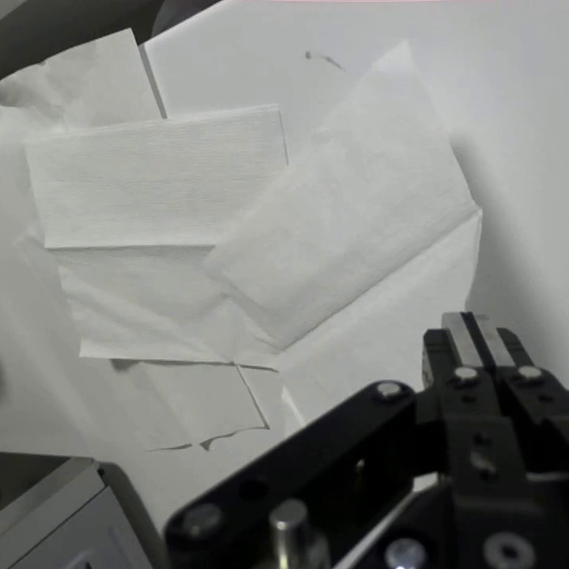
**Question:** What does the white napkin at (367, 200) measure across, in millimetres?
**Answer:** approx. 76 mm

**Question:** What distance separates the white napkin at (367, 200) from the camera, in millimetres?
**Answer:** approx. 264 mm

